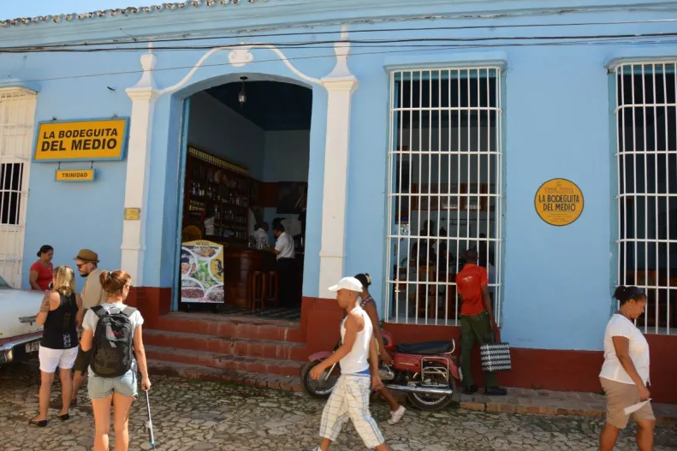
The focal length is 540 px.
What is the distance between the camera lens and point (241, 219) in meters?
12.7

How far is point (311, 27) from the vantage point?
7731 millimetres

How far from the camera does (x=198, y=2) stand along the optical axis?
791cm

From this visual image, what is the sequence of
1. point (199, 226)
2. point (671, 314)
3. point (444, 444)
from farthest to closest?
point (199, 226) → point (671, 314) → point (444, 444)

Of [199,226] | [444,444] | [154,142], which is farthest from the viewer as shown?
[199,226]

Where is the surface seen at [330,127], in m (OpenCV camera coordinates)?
(-0.10, -1.33, 7.40)

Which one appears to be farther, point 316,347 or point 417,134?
point 417,134

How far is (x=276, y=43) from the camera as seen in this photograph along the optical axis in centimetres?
783

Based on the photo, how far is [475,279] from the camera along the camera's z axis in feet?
21.1

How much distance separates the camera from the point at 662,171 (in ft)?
35.2

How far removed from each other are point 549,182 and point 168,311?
570cm

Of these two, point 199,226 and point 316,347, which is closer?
point 316,347

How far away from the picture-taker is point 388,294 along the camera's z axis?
710cm

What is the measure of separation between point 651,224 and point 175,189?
705 cm

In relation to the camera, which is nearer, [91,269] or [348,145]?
[91,269]

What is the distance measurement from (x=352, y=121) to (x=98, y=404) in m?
4.89

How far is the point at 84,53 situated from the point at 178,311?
4.41 m

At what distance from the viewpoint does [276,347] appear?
23.6ft

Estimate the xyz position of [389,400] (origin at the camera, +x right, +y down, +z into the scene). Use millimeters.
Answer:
(523, 1776, 5516)

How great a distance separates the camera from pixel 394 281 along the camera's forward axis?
714 centimetres

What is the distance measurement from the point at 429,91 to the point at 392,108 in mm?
611

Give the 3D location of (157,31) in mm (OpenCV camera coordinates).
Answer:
(-2766, -2976, 8296)

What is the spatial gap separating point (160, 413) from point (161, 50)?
5451mm
